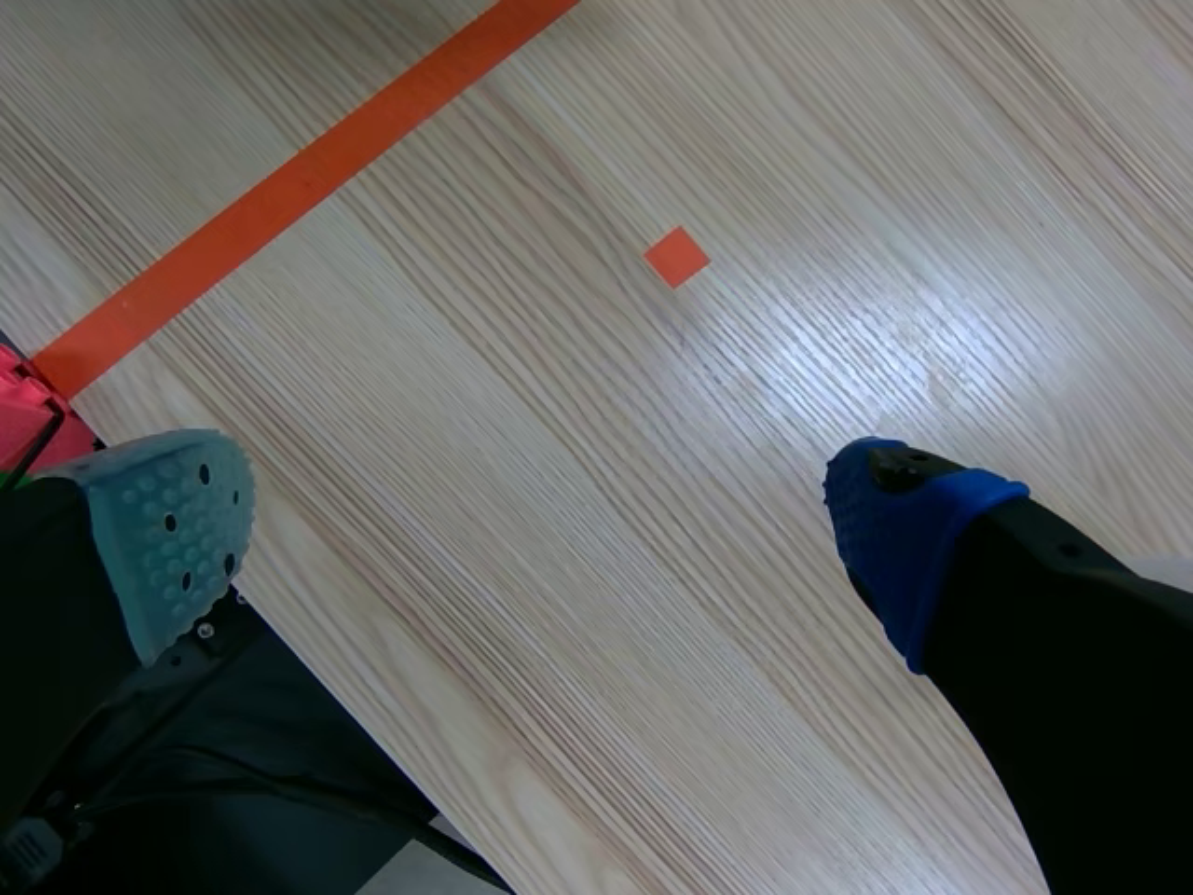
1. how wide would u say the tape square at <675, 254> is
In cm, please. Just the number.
2.1
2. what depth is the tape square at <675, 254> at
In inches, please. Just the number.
11.7
